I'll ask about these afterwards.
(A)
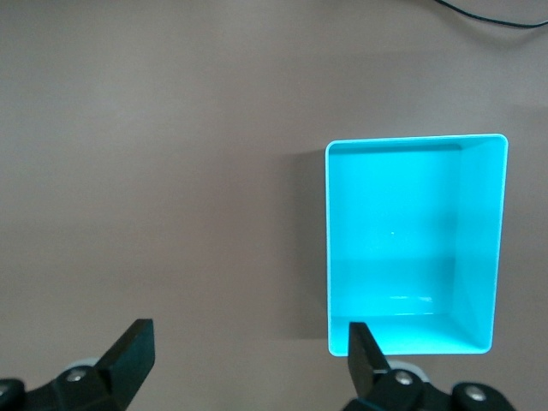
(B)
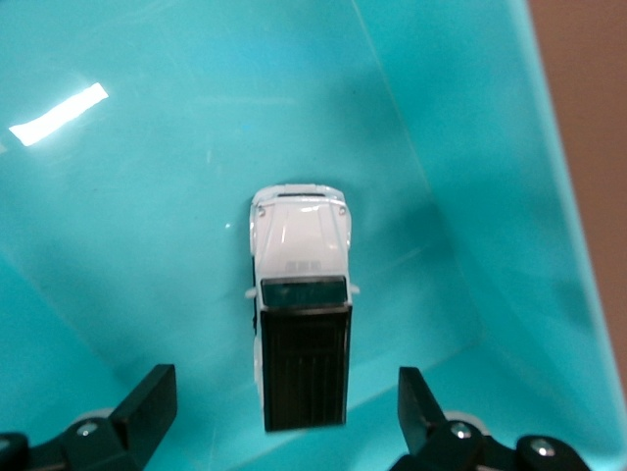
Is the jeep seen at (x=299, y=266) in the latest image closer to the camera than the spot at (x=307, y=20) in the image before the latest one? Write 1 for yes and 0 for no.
1
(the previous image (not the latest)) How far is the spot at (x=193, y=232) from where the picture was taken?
approx. 57.2 centimetres
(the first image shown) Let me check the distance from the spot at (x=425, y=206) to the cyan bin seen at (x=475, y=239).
approx. 8.9 centimetres
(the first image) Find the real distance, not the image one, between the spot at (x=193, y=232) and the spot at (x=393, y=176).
approx. 35.0 centimetres
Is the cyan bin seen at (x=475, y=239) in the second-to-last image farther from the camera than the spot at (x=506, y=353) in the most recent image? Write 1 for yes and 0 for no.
1
